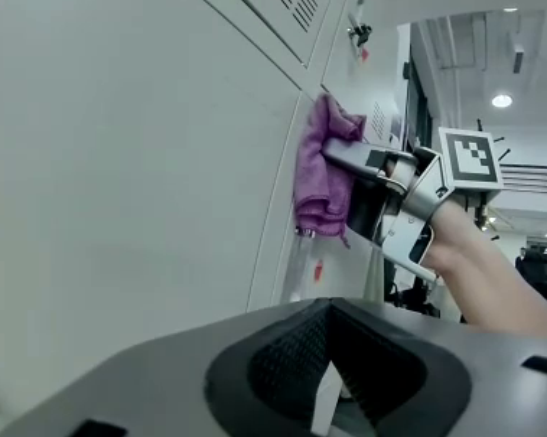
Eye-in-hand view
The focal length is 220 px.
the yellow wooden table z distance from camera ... no yellow wooden table in view
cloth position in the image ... 324,165
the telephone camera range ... telephone not found
